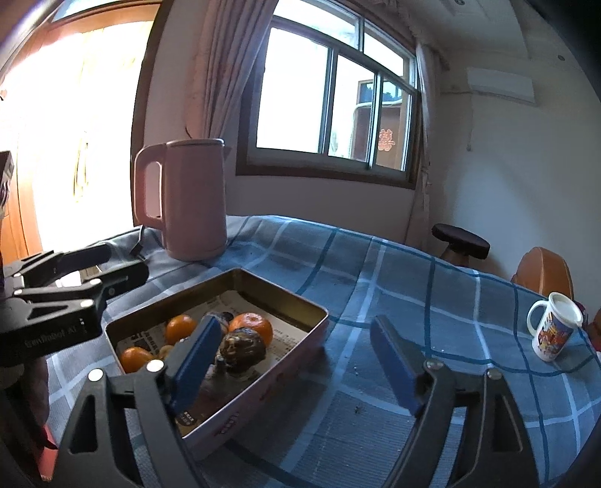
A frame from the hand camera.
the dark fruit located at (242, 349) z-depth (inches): 6.9
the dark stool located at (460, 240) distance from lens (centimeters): 159.1
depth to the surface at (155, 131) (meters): 0.804
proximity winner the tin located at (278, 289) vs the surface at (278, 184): tin located at (278, 289)
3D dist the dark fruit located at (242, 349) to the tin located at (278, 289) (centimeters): 11.1
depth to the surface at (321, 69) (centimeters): 118.2
